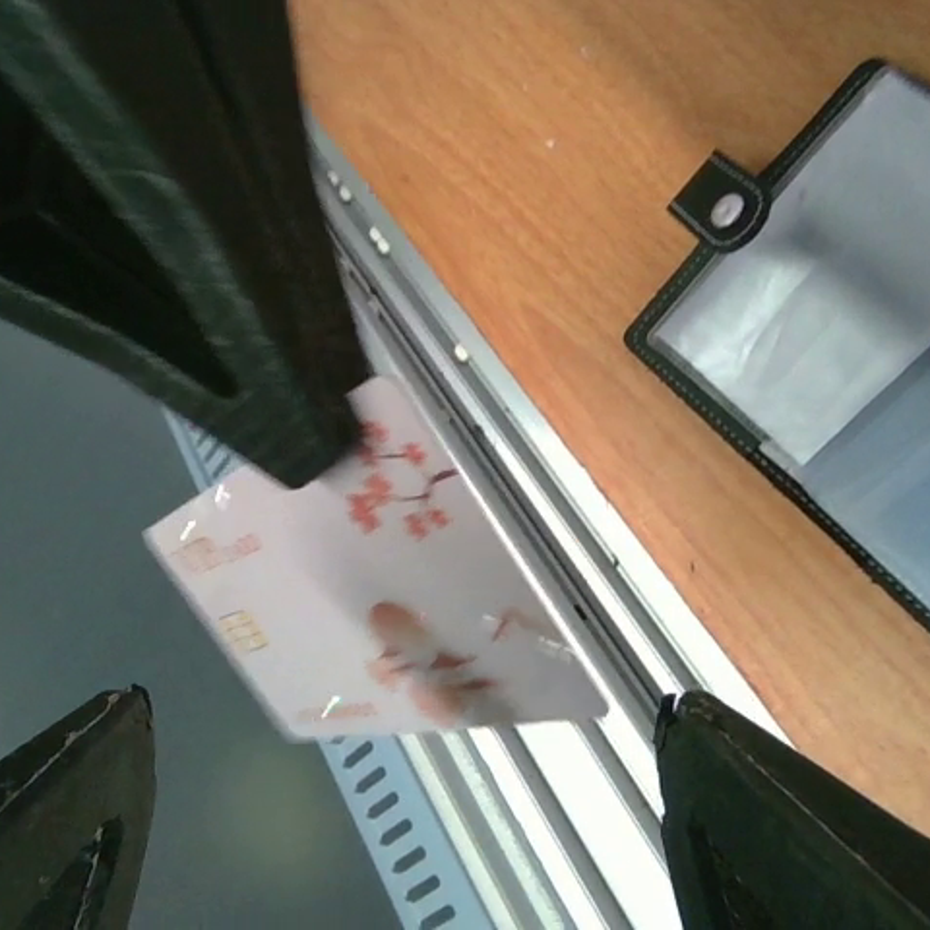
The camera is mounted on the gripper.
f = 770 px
distance, fingertips to the card holder at column 870, row 349 = 18 cm
